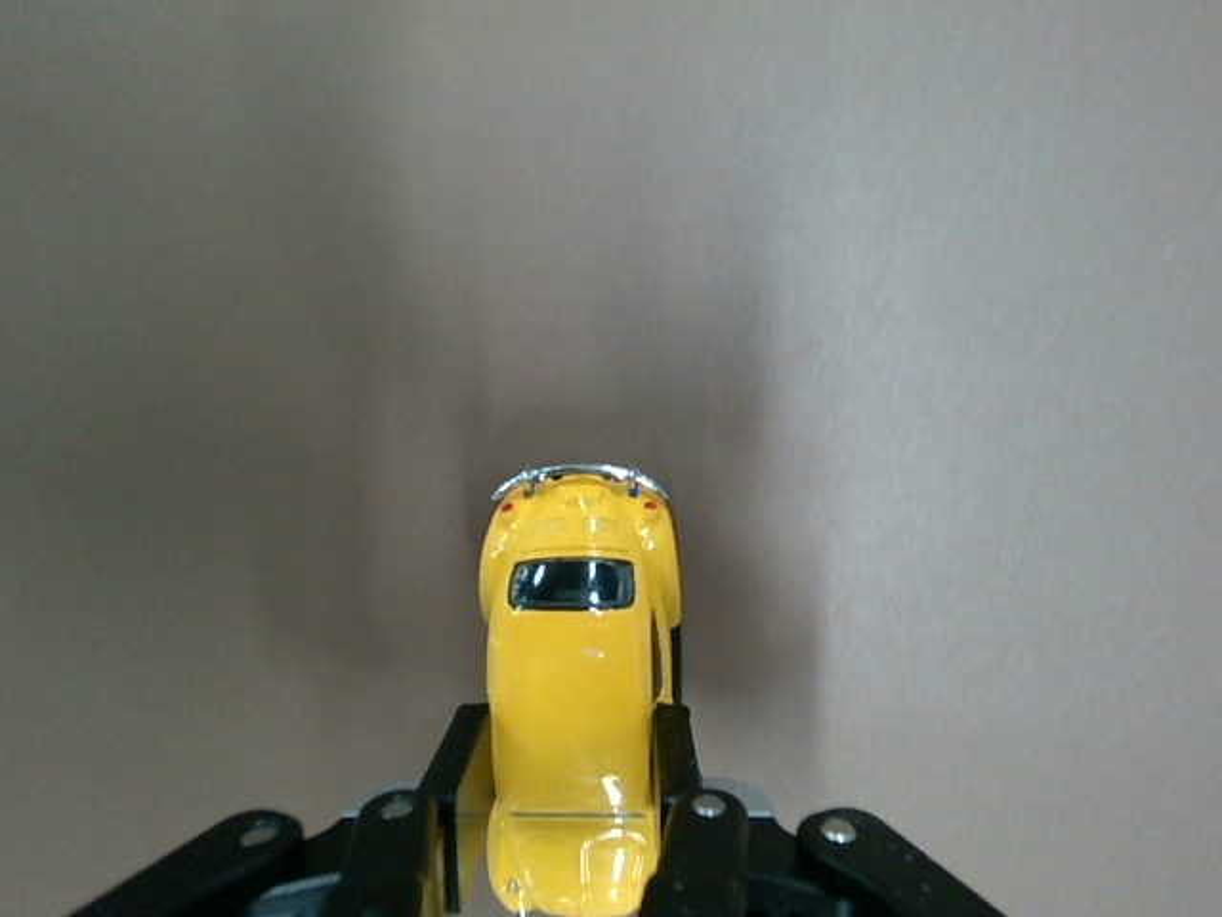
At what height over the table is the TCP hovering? about 16 mm
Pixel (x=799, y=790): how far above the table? about 0 mm
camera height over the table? about 170 mm
